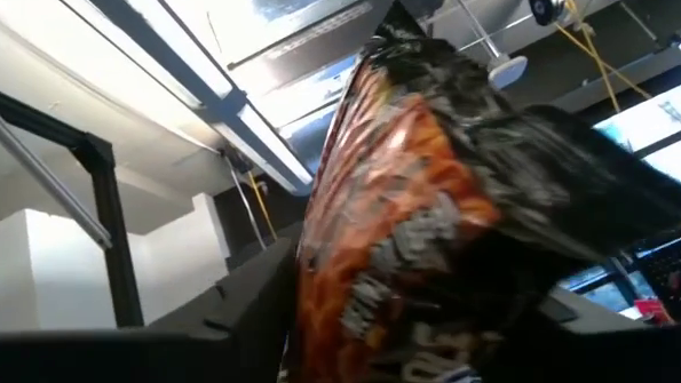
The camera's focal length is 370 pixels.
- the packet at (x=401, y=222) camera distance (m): 0.07
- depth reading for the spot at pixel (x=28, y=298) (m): 2.67
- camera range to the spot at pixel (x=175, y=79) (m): 1.33
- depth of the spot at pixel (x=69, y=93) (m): 2.28
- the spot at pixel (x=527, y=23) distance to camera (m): 3.27
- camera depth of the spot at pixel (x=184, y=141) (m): 3.12
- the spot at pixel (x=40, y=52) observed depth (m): 1.97
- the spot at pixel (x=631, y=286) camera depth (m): 3.19
